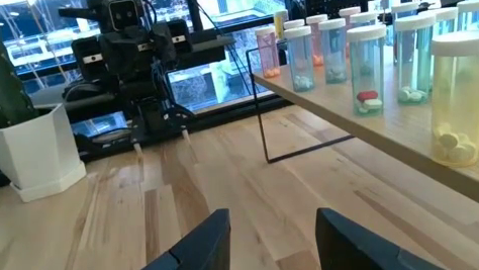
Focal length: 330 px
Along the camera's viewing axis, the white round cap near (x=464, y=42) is 14.0cm out.
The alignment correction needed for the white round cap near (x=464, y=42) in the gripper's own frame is 8.3cm to the right and 5.6cm up.
